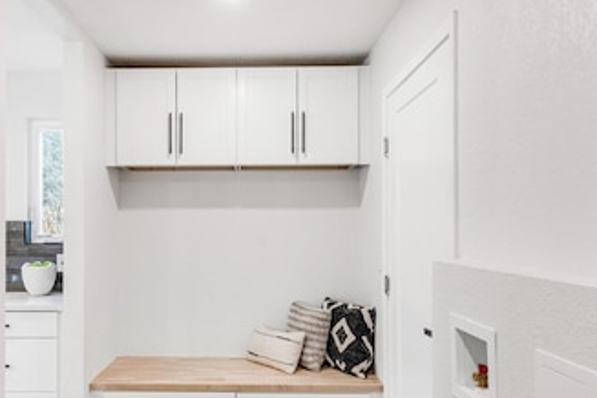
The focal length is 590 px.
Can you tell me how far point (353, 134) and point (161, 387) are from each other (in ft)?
6.34

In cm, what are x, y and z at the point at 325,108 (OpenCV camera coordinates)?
(15, -56, 381)

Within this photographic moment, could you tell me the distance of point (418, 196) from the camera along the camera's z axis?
2.77m

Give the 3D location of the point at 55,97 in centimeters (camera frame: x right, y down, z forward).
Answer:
(-177, -74, 414)

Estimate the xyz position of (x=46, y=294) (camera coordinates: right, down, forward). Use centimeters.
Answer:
(-167, 63, 369)

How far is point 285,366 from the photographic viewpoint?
361 centimetres

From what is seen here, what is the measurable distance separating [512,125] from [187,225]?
8.68 ft

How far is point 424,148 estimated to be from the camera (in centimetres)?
268

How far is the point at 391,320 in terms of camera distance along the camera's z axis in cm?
326

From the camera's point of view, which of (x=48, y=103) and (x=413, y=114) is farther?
(x=48, y=103)

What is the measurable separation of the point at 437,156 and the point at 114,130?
2093mm

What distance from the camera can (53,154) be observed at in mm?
4164

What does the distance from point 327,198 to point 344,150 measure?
1.41ft

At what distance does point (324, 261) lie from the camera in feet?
13.3

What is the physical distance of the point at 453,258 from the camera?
2.17 metres

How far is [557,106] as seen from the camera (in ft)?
4.89

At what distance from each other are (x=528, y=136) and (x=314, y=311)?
236 centimetres

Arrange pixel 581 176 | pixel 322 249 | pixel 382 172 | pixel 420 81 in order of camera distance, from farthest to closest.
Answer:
pixel 322 249 → pixel 382 172 → pixel 420 81 → pixel 581 176

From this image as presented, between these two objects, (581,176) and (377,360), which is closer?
(581,176)

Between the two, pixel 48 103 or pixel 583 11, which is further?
pixel 48 103

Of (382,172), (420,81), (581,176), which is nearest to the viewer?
(581,176)

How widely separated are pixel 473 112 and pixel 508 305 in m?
0.73

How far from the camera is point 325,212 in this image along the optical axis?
4.08 meters
